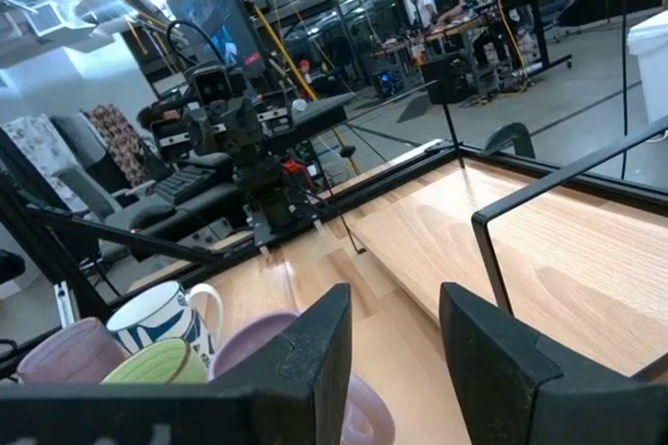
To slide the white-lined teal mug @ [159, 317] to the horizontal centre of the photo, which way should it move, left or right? right
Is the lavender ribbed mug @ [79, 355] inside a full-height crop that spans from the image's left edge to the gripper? yes
